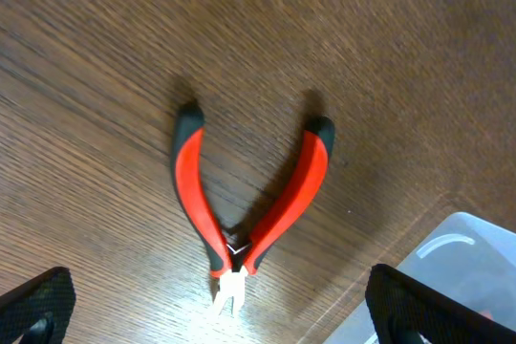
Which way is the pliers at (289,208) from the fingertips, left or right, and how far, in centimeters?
Just about 3.1 cm right.

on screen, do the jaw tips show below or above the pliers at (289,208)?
In the camera image, the jaw tips are below the pliers at (289,208).

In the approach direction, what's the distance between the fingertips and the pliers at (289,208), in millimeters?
Approximately 49 mm.

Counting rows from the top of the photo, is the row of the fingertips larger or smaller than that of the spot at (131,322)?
The row number is smaller for the fingertips.

